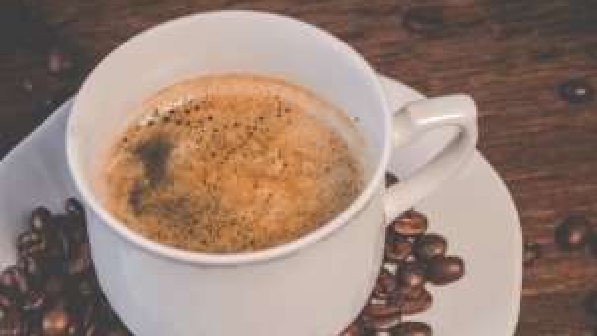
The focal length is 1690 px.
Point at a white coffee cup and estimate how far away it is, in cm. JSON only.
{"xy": [277, 275], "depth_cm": 39.7}
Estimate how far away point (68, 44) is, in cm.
54.4
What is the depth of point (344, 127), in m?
0.447
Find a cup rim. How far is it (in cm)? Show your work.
Pixel: (259, 252)
Edge pixels: (70, 168), (390, 133)
Span in the image = sqrt((390 - 70)**2 + (168 - 133)**2) = 322 px
Real span ~ 7.5 cm
Depth = focal length * real span / span in the image = 1690 * 7.5 / 322 = 39.4 cm
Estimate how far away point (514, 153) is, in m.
0.526
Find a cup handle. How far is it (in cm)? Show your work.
Pixel: (441, 161)
Edge pixels: (390, 222), (459, 95)
Span in the image = sqrt((459 - 390)**2 + (222 - 95)**2) = 145 px
Real span ~ 3.6 cm
Depth = focal length * real span / span in the image = 1690 * 3.6 / 145 = 42.0 cm
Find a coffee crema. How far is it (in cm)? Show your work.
Pixel: (232, 165)
Edge pixels: (97, 176), (362, 153)
Span in the image = sqrt((362 - 97)**2 + (176 - 153)**2) = 266 px
Real span ~ 7.1 cm
Depth = focal length * real span / span in the image = 1690 * 7.1 / 266 = 45.1 cm
